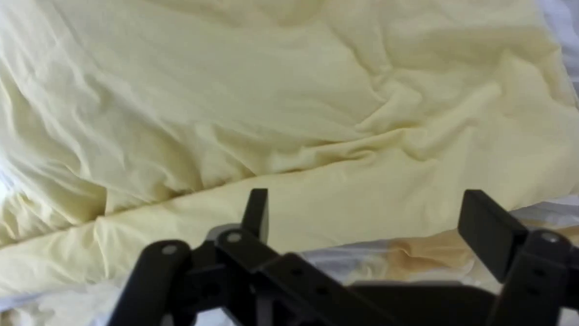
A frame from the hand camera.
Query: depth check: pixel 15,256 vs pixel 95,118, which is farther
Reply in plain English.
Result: Pixel 15,256, it's more distant.
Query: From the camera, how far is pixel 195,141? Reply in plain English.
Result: Pixel 195,141 sits about 44.2cm away.
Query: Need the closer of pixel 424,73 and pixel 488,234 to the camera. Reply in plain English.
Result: Pixel 488,234 is in front.
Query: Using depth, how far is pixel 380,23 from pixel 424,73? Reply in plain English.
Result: The distance is about 8.1cm.
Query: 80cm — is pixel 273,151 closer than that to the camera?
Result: Yes
